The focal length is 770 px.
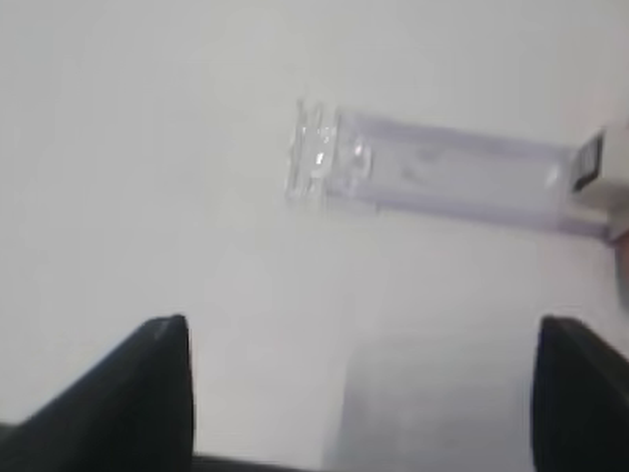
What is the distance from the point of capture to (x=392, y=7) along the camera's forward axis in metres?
0.309

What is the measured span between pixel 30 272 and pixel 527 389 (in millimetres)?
184

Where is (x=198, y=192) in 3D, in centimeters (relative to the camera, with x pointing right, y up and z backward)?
(-4.4, 1.7, -29.5)

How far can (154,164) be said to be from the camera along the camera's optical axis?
298 millimetres

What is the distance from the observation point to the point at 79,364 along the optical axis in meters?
0.284

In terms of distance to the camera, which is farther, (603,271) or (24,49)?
(24,49)

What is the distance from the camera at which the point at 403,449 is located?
0.898 ft

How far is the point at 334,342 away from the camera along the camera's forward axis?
28.2 cm

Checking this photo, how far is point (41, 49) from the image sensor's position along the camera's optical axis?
310 mm

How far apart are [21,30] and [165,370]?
0.248m

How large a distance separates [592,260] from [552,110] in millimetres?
60

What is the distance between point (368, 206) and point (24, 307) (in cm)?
13.0

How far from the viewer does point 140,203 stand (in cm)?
29.5

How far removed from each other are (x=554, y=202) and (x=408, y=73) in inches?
3.00

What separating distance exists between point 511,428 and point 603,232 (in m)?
0.080

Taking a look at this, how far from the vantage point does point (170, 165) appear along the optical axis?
0.298 meters

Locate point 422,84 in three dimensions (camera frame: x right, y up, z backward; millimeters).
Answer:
(43, 60, -301)

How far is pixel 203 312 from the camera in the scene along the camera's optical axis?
28.6 centimetres

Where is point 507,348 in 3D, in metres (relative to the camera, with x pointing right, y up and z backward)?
(0.070, -0.040, -0.280)
